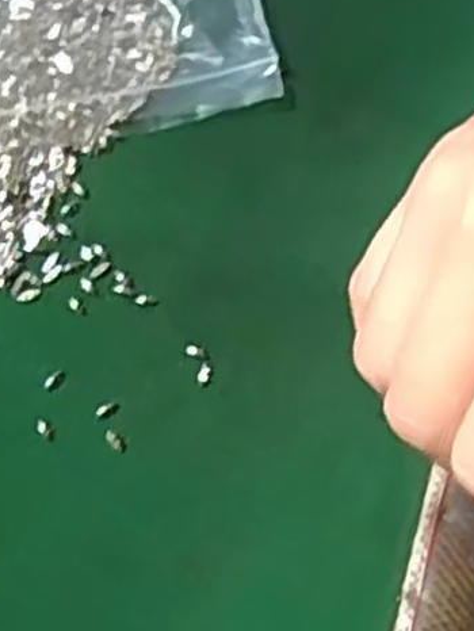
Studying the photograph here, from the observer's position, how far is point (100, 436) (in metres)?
0.29

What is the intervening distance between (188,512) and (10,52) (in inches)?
5.85

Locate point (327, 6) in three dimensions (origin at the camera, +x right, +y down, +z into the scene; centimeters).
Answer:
(2.9, -10.0, 32.2)

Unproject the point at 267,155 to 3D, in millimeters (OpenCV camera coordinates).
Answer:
(9, -49, 309)

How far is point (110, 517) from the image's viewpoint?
282mm

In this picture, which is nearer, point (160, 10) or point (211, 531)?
point (211, 531)

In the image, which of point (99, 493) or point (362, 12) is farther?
point (362, 12)

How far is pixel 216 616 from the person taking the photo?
0.913 ft

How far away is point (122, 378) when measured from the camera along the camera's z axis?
290mm

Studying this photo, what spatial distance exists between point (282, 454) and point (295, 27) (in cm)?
13.3

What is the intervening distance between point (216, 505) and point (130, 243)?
0.08m

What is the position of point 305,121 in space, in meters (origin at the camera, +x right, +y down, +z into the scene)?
(0.021, -0.060, 0.312)

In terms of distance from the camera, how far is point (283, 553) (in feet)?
0.93

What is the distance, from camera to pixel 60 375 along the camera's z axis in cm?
29.0

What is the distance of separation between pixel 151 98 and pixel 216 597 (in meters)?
0.15

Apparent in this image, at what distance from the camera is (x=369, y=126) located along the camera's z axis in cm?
31.2

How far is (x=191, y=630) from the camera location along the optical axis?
277mm

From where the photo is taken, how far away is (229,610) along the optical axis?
0.28 meters

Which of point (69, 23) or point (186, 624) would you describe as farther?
point (69, 23)

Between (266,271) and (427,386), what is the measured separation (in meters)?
0.12

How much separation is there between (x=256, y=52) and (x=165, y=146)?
41mm
